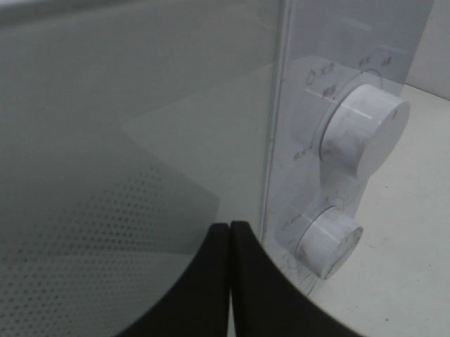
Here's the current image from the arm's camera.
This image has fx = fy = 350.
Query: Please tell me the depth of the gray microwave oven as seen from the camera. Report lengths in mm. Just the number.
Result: 83
